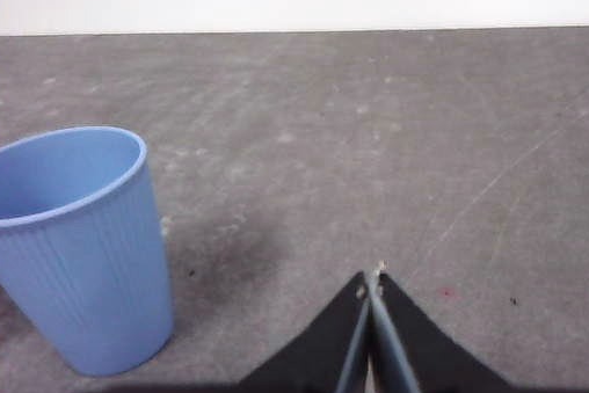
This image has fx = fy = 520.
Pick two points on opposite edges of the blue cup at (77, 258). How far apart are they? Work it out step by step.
Real size ≈ 12.4 cm
Edge pixels: (55, 132), (98, 375)
Apparent size = √((98 - 55)² + (375 - 132)²) = 247 px
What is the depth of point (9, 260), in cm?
21.2
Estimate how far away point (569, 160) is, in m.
0.412
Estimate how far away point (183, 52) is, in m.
0.708
